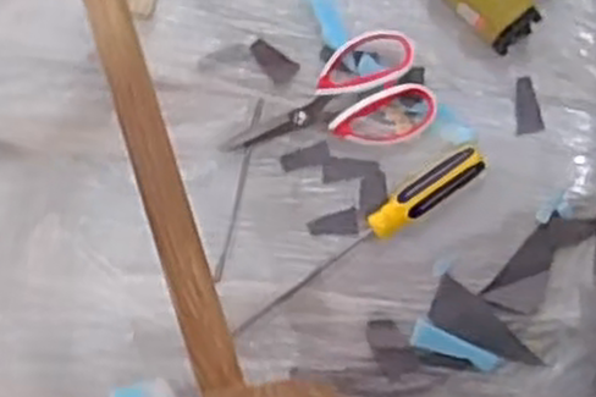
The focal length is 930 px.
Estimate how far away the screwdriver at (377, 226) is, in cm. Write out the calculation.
Edge pixels: (234, 329), (483, 155)
Physical size across the view ≈ 25.6 cm
Apparent size = √((483 − 234)² + (329 − 155)²) = 304 px
Distance = focal length × physical size ÷ apparent size = 930 × 25.6 ÷ 304 = 78.3 cm
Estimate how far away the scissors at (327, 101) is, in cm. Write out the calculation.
Edge pixels: (235, 136), (425, 128)
Physical size across the view ≈ 16.8 cm
Apparent size = √((425 − 235)² + (136 − 128)²) = 190 px
Distance = focal length × physical size ÷ apparent size = 930 × 16.8 ÷ 190 = 82.2 cm
